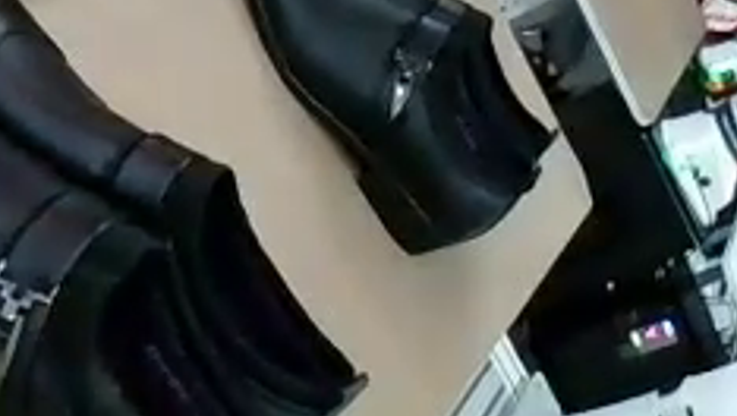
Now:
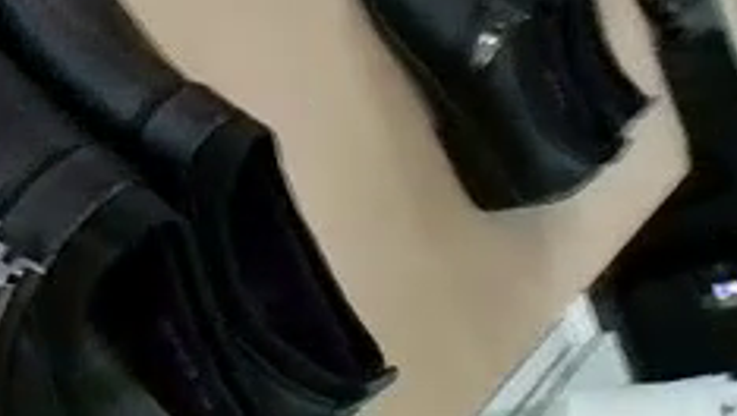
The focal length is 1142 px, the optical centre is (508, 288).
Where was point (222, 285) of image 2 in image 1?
[202, 311]
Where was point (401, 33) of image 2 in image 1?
[318, 94]
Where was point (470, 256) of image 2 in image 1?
[403, 300]
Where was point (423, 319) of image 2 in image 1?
[372, 356]
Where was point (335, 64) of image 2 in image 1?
[262, 127]
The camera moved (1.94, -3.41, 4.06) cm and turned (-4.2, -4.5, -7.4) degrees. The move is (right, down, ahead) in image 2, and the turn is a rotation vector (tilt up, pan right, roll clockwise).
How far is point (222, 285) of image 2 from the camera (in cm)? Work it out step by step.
Same point in image 1: (202, 311)
Lens distortion: small
Without the rotation = (202, 311) rotated by (4.2, 4.5, 7.4) degrees = (300, 194)
Disparity in y = 194 - 285 = -91 px
Pixels from centre = 194 - 288 = -94 px
Depth = (focal length * move down - pixels from centre * move ahead) / disparity = (1142 * (-3.41) - (-94) * 4.06) / (-91) = (-3894.22 - (-381.64)) / (-91) = -3512.58 / (-91) = 38.6 cm
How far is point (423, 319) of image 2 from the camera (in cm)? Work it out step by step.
Same point in image 1: (372, 356)
Lens distortion: small
Without the rotation = (372, 356) rotated by (4.2, 4.5, 7.4) degrees = (460, 260)
Disparity in y = 260 - 319 = -59 px
Pixels from centre = 260 - 288 = -28 px
Depth = (focal length * move down - pixels from centre * move ahead) / disparity = (1142 * (-3.41) - (-28) * 4.06) / (-59) = (-3894.22 - (-113.68)) / (-59) = -3780.54 / (-59) = 64.1 cm
